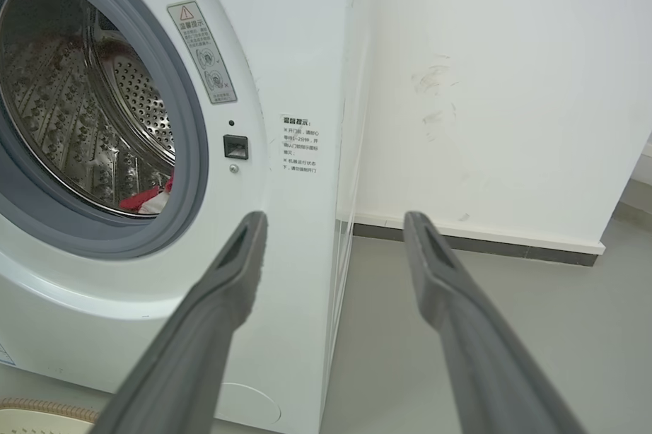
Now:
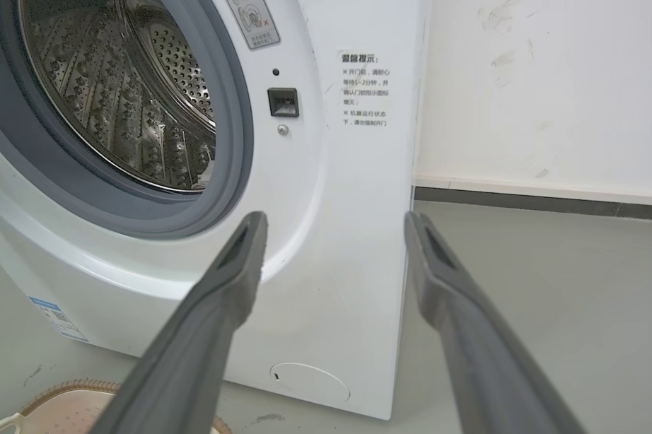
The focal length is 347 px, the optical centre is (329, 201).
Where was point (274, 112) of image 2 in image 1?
[227, 154]
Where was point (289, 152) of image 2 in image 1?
[238, 187]
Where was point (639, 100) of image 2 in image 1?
[540, 160]
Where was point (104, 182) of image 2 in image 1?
[56, 202]
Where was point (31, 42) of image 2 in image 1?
[1, 67]
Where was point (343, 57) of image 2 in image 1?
[284, 119]
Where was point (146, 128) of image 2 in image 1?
[99, 152]
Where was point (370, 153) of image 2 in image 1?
[303, 192]
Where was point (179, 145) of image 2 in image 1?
[131, 171]
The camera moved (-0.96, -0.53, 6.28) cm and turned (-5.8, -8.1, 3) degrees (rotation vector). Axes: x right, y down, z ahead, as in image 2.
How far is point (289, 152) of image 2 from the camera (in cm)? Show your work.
Match in image 1: (238, 187)
Lens distortion: small
Without the rotation = (238, 187) rotated by (5.8, 8.1, -3) degrees = (287, 156)
Shift in y = 156 - 152 = 4 px, too small to triangulate
Depth: about 28.9 cm
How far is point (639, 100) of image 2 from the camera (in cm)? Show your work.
Match in image 1: (540, 160)
Lens distortion: too large to triangulate
Depth: about 68.5 cm
